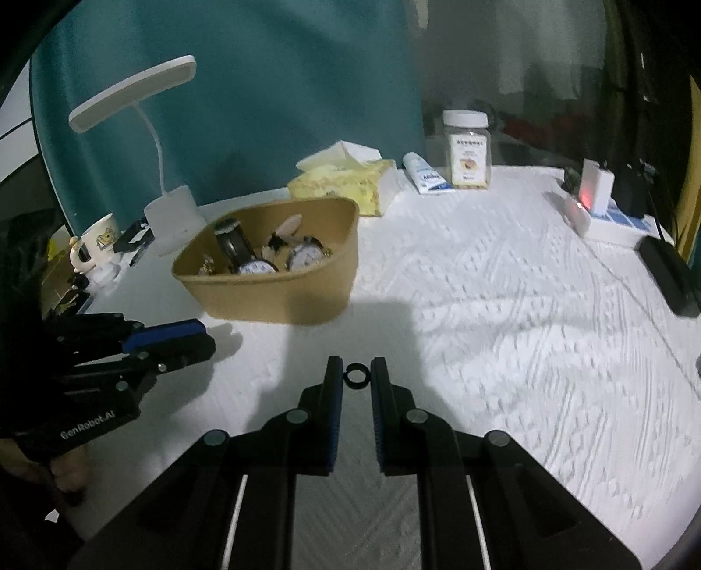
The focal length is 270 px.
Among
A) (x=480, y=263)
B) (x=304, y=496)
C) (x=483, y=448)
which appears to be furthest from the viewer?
(x=480, y=263)

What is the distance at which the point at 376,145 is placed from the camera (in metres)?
0.389

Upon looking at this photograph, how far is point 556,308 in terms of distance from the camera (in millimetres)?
169

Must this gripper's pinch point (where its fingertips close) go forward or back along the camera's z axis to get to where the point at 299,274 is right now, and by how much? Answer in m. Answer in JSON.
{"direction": "forward", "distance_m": 0.033}

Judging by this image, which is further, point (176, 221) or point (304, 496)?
point (176, 221)

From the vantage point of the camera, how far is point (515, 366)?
0.145m

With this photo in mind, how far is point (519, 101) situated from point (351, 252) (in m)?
0.552

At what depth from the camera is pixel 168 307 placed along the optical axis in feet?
0.811

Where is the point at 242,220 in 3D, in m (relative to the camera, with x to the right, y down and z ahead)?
(-0.123, -0.080, 0.269)

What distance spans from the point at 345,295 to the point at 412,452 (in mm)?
145

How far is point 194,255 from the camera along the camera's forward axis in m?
0.229

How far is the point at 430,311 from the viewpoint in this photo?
19.3 cm

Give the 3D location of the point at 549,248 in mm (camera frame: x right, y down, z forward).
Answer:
(203, -46, 222)

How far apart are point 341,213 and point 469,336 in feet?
0.515

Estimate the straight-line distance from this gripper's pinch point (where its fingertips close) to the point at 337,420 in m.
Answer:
0.050

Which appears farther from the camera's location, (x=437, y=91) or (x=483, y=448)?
(x=437, y=91)

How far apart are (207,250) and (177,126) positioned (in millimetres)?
331

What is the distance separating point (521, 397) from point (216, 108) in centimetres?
53.6

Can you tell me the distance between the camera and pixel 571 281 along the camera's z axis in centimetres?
18.5

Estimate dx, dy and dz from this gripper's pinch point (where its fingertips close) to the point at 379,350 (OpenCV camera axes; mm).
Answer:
(16, 1, 47)

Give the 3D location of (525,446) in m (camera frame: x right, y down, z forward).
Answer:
(0.095, 0.084, 0.108)

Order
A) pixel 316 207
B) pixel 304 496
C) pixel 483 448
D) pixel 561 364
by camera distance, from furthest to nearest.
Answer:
pixel 316 207, pixel 561 364, pixel 304 496, pixel 483 448

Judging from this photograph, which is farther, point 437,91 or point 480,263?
point 437,91

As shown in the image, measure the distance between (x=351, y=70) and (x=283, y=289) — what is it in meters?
0.331

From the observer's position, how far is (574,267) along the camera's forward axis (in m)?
0.197

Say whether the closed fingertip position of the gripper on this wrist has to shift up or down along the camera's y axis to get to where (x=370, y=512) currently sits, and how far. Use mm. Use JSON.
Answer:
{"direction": "down", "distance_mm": 74}

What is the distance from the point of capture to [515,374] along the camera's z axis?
14.1cm
